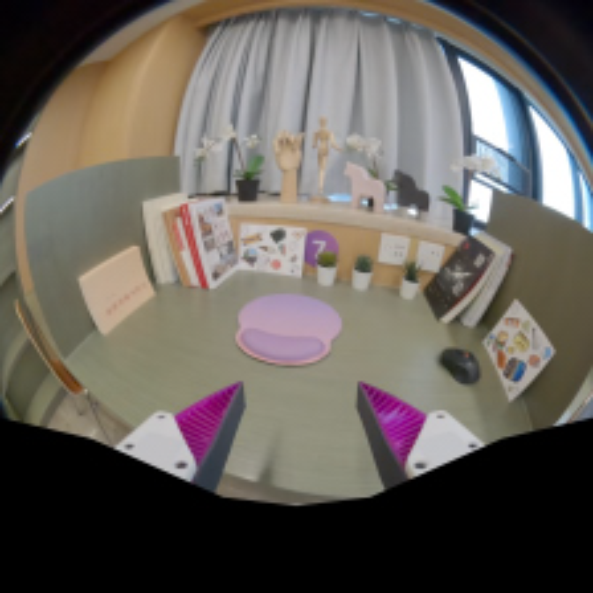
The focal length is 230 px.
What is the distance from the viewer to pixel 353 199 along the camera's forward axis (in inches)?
27.11

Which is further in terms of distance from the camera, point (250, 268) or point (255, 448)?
point (250, 268)

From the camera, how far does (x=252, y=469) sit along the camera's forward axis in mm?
226

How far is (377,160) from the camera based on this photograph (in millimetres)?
791

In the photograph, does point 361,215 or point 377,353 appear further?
point 361,215

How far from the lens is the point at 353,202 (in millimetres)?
691

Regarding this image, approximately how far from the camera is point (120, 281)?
465 millimetres

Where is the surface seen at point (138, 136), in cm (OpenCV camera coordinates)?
(-69.1, -69.6, 62.6)

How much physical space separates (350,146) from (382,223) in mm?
305

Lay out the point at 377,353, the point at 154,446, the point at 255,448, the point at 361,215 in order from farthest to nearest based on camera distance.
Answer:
the point at 361,215, the point at 377,353, the point at 255,448, the point at 154,446

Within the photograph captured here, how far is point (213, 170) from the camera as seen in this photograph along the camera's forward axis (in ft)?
2.892

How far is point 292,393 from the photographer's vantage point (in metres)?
0.346

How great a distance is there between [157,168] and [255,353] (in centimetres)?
63.8

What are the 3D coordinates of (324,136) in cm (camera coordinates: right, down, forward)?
(9.5, -55.6, 66.6)

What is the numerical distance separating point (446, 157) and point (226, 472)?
4.152 ft

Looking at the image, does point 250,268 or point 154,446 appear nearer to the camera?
point 154,446

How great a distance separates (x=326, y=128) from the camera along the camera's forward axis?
2.141ft

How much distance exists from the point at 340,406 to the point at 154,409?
294 mm

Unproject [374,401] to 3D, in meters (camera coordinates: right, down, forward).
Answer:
(0.045, 0.062, 0.121)

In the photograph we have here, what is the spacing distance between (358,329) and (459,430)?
432mm

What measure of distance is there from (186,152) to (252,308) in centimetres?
90.3

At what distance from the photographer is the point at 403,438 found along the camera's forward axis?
0.082 m

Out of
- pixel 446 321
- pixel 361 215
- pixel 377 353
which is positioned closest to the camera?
pixel 377 353
